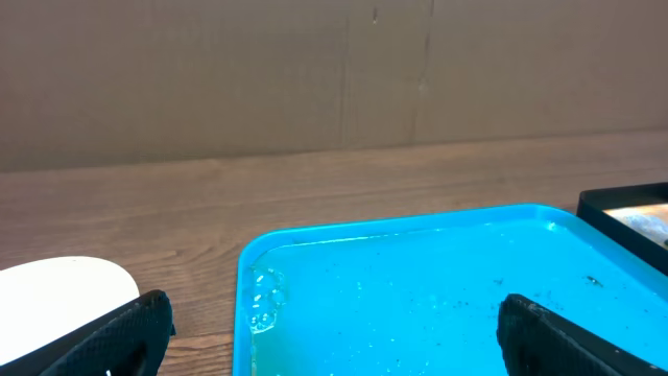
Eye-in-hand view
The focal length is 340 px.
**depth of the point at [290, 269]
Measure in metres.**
0.352 m

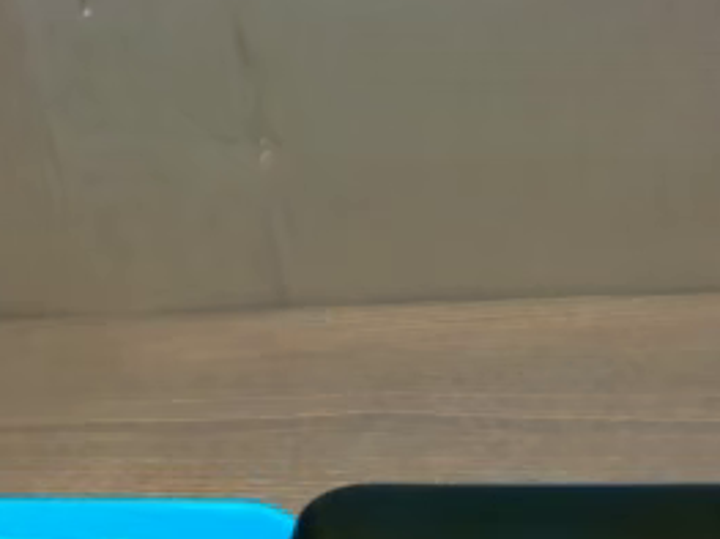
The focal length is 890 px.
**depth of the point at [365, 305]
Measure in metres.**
0.652 m

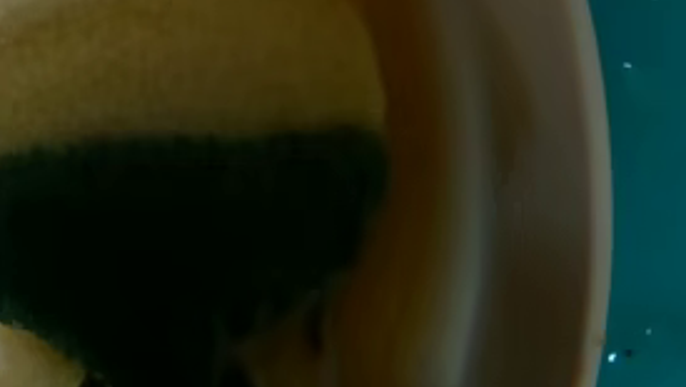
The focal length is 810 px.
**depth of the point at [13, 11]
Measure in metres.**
0.080 m

